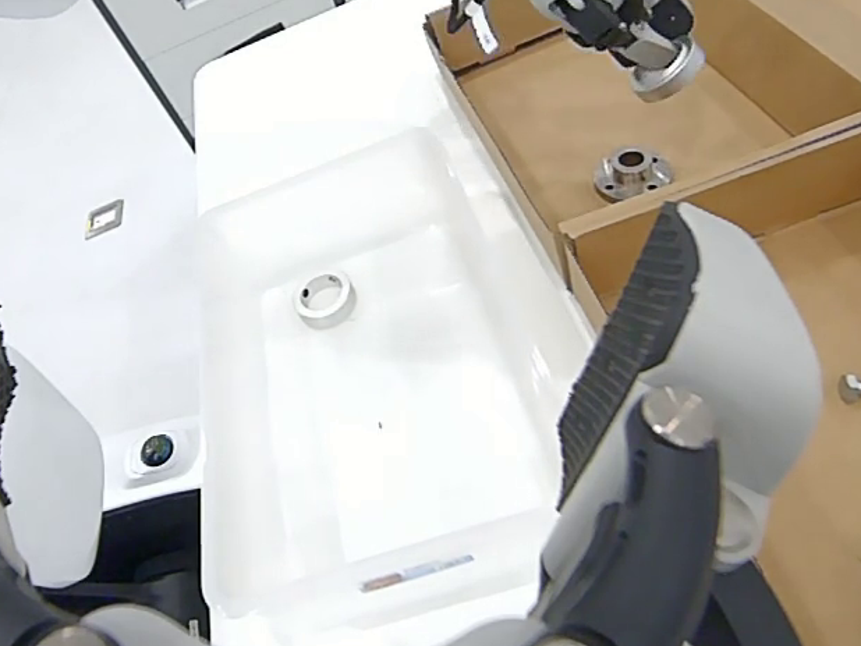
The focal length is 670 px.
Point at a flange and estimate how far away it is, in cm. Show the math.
Location: (622, 173)
Opposite edges: (593, 184), (666, 160)
Size in the image = sqrt((666 - 593)^2 + (184 - 160)^2) = 77 px
Physical size: about 5.7 cm
Depth = focal length * physical size / size in the image = 670 * 5.7 / 77 = 49.6 cm
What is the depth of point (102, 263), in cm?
192.6
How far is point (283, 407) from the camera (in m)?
0.50
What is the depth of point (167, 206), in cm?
198.3
